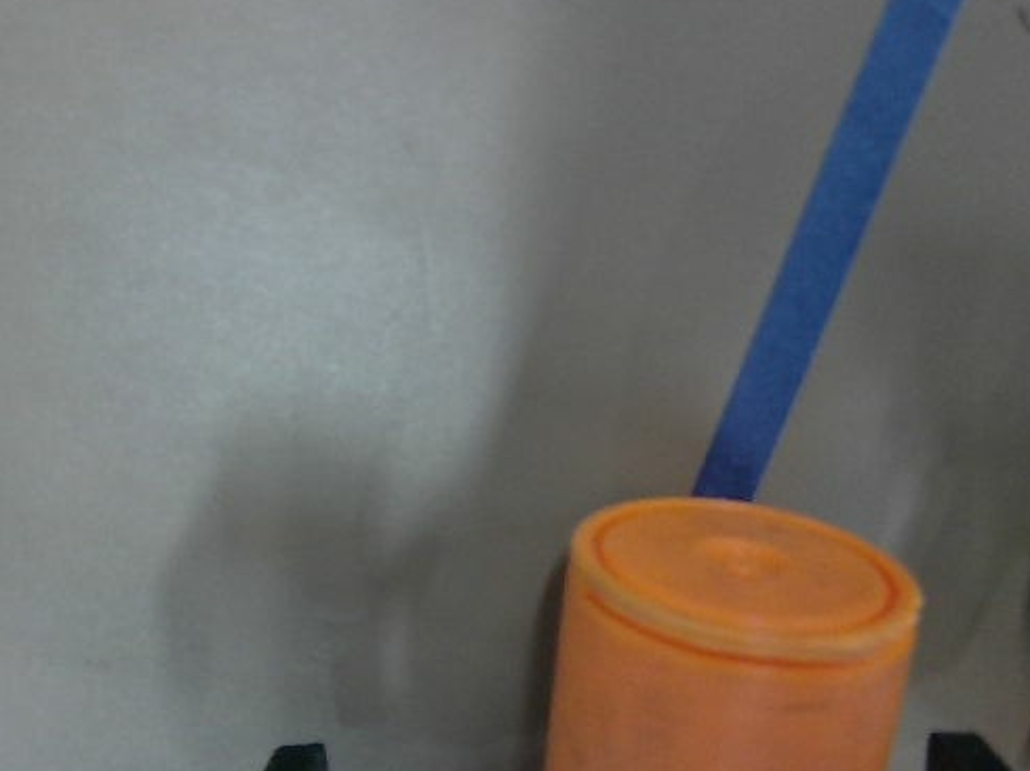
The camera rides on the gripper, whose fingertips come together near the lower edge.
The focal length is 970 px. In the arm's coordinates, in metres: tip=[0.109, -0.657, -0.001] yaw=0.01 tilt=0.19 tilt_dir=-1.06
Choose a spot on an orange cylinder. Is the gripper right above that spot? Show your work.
Orange cylinder: pixel (736, 654)
Spot straight below the gripper: (615, 747)
Gap right in the image ≈ 0.007 m
Gap up in the image ≈ 0.040 m
Image right, in the arm's axes = (cos(yaw), sin(yaw)) = (cos(0.01), sin(0.01)) = (1.000, 0.010)
Image up, in the arm's axes = (-sin(yaw), cos(yaw)) = (-0.010, 1.000)
Move = gap right × image right + gap up × image up = 0.007 × (1.000, 0.010) + 0.040 × (-0.010, 1.000) = (0.007, 0.040) m
New position = tip + move = (0.109, -0.657) + (0.007, 0.040) = (0.116, -0.617) m
Length of the move = √(0.007² + 0.040²) = 0.041 m
Lined up (within 0.02 m)? 0.041 ≥ 0.02, so no
